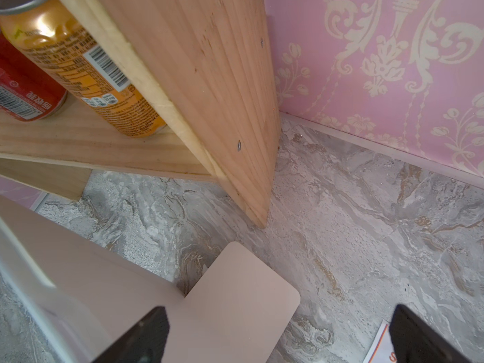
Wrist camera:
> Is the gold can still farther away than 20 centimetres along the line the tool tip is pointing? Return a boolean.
False
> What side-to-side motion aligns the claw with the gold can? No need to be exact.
Left 13 centimetres.
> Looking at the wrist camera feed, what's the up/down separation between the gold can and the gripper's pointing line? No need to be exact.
Up 11 centimetres.
